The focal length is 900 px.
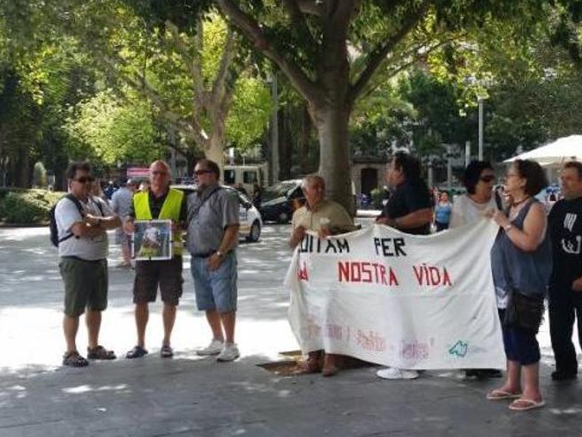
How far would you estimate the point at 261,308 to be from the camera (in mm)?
11768

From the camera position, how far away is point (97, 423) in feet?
20.2

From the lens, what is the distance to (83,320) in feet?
36.0

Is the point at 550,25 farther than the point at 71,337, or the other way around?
the point at 550,25

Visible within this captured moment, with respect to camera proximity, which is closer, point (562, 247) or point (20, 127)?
point (562, 247)

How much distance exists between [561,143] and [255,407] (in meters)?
13.3

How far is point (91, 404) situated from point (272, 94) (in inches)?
1213

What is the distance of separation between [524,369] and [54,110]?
4326cm

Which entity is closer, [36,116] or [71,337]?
[71,337]

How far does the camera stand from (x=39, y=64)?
23.9 meters

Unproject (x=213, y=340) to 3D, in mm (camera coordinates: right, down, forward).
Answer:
(-735, 1161, 8629)

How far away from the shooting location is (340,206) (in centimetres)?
811

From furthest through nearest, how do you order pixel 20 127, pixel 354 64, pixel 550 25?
pixel 20 127 → pixel 354 64 → pixel 550 25

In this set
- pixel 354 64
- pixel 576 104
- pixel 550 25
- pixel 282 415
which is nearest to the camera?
pixel 282 415

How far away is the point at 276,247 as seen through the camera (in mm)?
22992

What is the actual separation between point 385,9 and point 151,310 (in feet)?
15.8

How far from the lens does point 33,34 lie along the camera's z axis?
16.9 metres

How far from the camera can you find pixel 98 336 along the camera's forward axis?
8797mm

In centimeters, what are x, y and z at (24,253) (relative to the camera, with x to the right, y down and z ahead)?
(-627, 83, 2143)

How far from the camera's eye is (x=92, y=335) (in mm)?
8468

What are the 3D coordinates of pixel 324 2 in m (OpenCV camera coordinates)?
(0.33, -2.14, 8.92)

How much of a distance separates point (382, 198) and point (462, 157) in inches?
546

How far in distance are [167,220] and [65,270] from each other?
101cm
